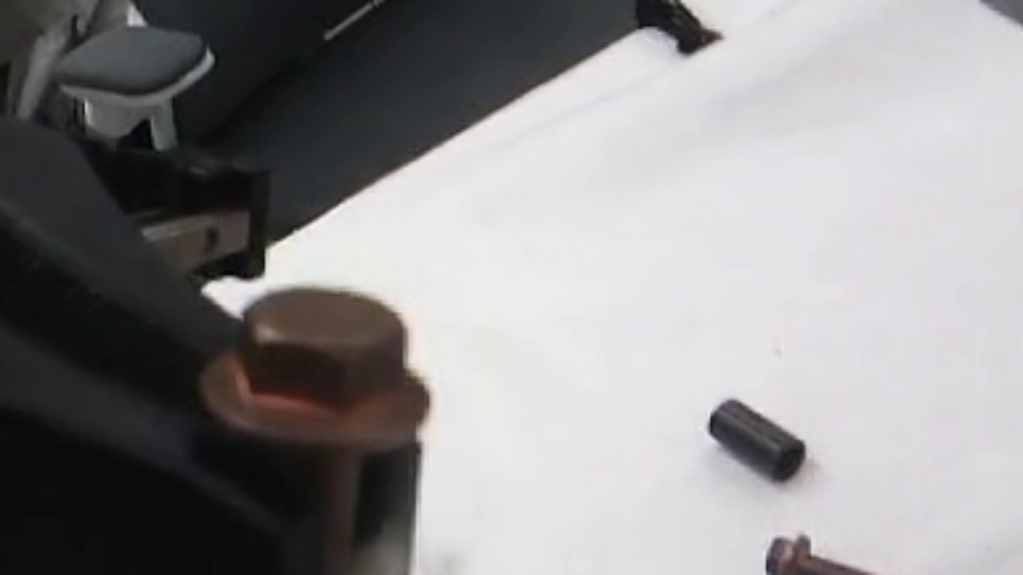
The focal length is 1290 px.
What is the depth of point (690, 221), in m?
0.60
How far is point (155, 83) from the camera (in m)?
1.15
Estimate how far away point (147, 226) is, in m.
0.20
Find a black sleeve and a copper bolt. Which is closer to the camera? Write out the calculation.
Black sleeve: at (761, 441), depth: about 46.5 cm
Copper bolt: at (324, 385), depth: about 10.6 cm
Comparison: 10.6 < 46.5
Closer to the camera: copper bolt
